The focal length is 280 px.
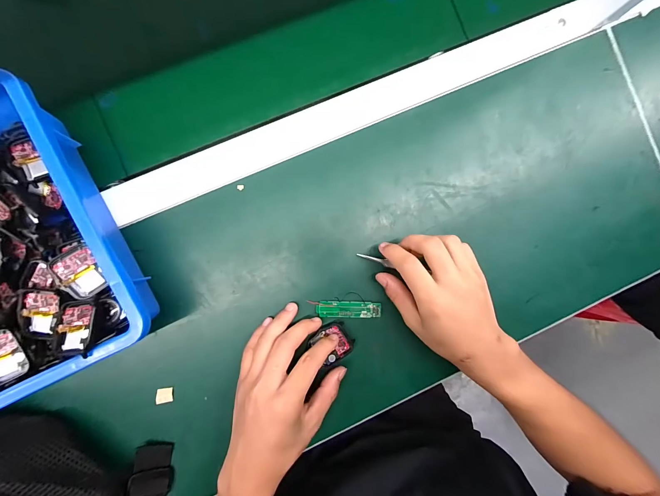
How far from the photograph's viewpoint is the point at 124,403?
296mm

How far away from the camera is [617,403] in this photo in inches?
50.96

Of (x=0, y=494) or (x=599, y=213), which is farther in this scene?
(x=599, y=213)

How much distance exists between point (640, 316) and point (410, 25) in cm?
79.0

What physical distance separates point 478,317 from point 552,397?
125 mm

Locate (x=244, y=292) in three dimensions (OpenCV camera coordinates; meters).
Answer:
(-0.093, 0.048, 0.309)

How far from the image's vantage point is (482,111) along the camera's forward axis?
1.105ft

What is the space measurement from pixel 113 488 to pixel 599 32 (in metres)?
0.73

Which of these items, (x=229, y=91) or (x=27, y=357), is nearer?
(x=27, y=357)

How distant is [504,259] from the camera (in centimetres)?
33.9

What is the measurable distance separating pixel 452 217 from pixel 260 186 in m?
0.22

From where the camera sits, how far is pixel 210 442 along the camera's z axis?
0.31 meters

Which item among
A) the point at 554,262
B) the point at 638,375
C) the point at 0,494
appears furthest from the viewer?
the point at 638,375

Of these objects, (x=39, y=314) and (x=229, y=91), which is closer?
(x=39, y=314)

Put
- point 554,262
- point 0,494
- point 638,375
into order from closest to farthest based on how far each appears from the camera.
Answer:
point 0,494, point 554,262, point 638,375

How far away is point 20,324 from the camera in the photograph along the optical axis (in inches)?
9.78

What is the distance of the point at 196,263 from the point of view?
30.9cm

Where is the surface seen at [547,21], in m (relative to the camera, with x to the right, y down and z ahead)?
(0.263, -0.274, 0.343)

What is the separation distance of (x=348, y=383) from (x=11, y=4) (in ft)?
3.13

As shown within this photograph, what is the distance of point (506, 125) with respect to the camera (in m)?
0.34

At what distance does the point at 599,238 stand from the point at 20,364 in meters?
0.61

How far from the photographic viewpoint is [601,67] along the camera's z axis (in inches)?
13.65

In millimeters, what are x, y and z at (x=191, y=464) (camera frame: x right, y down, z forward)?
(-150, 235, 308)
